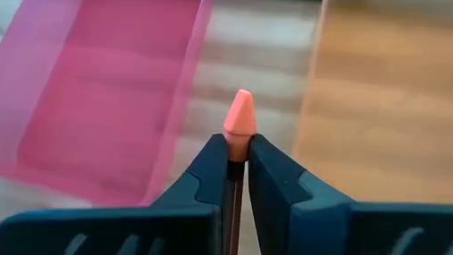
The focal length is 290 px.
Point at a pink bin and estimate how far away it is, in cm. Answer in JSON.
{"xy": [67, 127], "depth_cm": 32.1}
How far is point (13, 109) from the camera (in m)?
0.306
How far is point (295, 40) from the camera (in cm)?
33.2
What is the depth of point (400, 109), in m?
0.293
